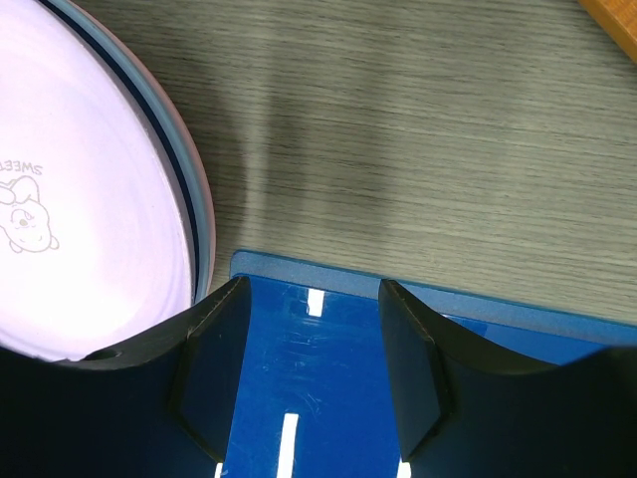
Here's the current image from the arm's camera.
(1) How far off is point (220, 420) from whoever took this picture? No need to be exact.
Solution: 11 centimetres.
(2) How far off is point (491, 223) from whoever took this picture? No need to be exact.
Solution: 18 centimetres.
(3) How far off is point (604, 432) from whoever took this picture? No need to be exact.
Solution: 4 centimetres.
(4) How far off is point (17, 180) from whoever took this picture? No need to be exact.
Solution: 17 centimetres.
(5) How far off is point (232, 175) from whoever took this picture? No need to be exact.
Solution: 19 centimetres.
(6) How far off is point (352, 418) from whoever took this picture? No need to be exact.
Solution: 23 centimetres.
